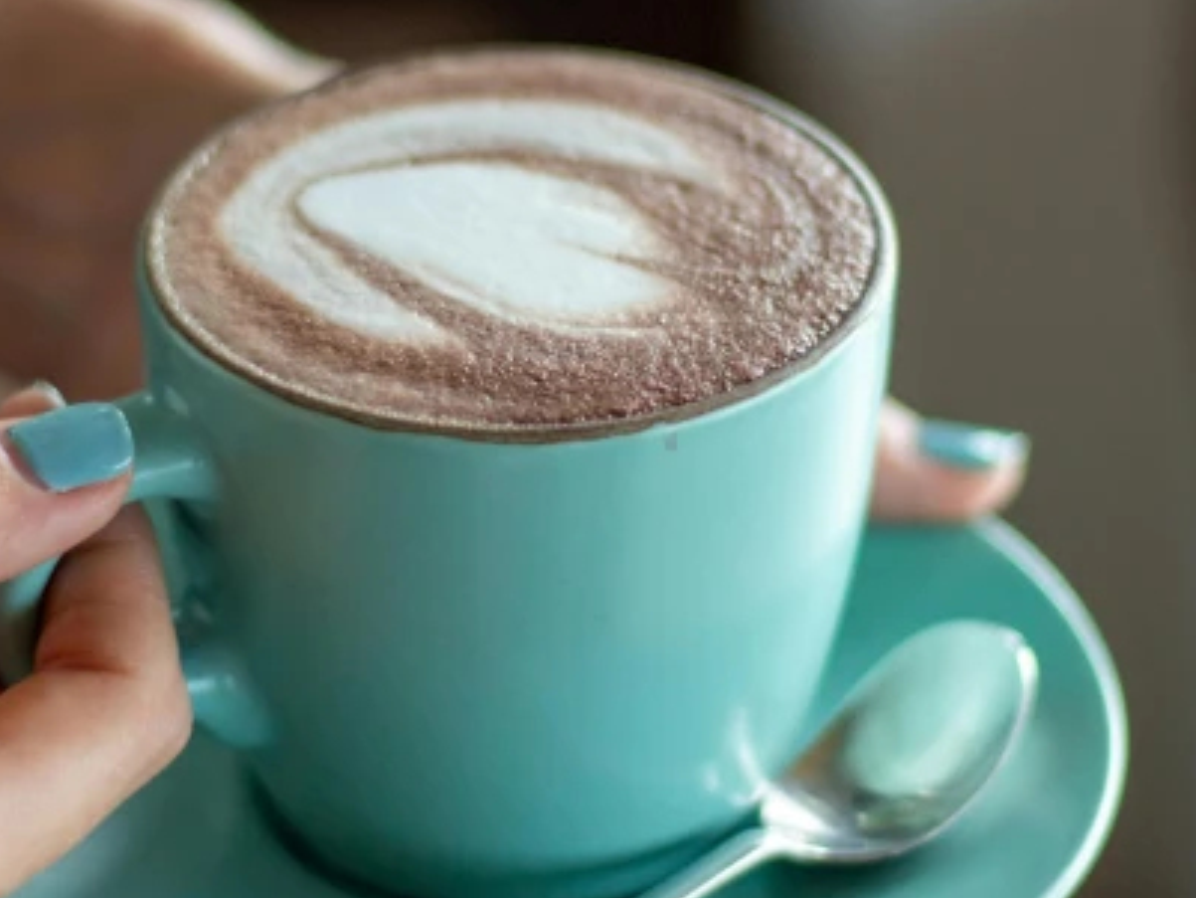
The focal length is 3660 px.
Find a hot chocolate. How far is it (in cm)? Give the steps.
Location: (517, 240)
Edge pixels: (147, 252), (875, 234)
Size in the image = sqrt((875 - 147)^2 + (252 - 234)^2) = 728 px
Actual size ≈ 8.9 cm
Distance from the camera = focal length * actual size / size in the image = 3660 * 8.9 / 728 = 44.7 cm
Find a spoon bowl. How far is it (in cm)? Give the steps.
Location: (905, 747)
Edge pixels: (782, 857), (1024, 642)
Size in the image = sqrt((1024 - 782)^2 + (857 - 642)^2) = 324 px
Actual size ≈ 4.0 cm
Distance from the camera = focal length * actual size / size in the image = 3660 * 4.0 / 324 = 45.2 cm
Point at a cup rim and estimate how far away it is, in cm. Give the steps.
Location: (589, 425)
Edge pixels: (141, 252), (899, 252)
Size in the image = 899 - 141 = 758 px
Actual size ≈ 9.0 cm
Distance from the camera = focal length * actual size / size in the image = 3660 * 9.0 / 758 = 43.5 cm
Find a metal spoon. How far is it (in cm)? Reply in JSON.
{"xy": [800, 815], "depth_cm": 44.7}
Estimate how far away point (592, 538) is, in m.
0.41
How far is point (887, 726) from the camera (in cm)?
45.5
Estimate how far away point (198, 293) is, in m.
0.43
